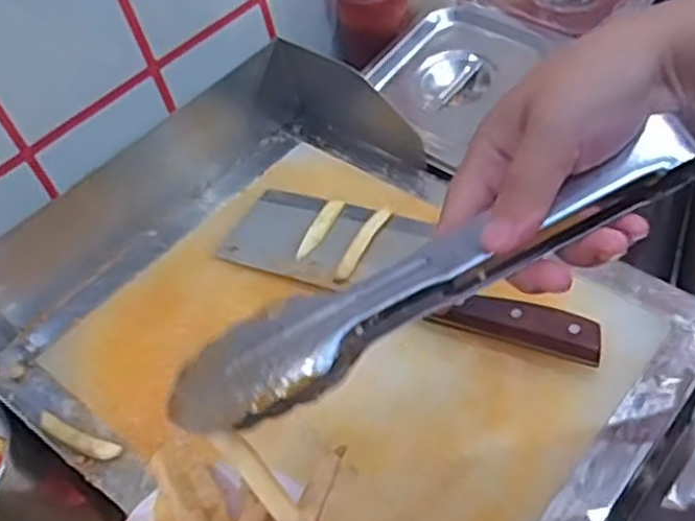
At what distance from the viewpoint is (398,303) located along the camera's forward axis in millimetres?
306

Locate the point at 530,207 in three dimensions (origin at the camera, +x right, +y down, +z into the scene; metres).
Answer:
(0.069, -0.020, 0.287)

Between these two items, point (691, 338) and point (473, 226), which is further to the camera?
point (691, 338)

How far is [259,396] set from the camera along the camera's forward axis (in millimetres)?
308

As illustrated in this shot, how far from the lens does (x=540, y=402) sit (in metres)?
0.475

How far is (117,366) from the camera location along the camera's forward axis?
0.564m

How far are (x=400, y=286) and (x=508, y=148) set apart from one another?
71 millimetres

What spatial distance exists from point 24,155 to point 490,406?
1.239 feet

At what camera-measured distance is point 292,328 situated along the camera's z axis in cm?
31.3

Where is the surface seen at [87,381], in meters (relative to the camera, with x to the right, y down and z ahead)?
(-0.177, 0.084, 0.558)

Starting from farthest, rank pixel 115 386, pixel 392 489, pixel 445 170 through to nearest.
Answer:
pixel 445 170
pixel 115 386
pixel 392 489

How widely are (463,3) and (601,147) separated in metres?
0.489

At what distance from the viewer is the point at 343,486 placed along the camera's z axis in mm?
466

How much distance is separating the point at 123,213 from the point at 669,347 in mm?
426

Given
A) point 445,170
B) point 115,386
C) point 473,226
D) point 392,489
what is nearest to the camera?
point 473,226

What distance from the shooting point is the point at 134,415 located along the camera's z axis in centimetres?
53.1

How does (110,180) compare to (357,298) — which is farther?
(110,180)

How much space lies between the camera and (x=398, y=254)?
571 millimetres

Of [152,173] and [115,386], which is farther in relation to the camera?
[152,173]

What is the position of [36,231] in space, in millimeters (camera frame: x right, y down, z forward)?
(-229, -21, 610)

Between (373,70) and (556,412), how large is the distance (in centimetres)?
40.1

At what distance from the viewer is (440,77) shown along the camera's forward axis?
673 millimetres

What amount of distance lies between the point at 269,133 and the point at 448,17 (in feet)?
0.644
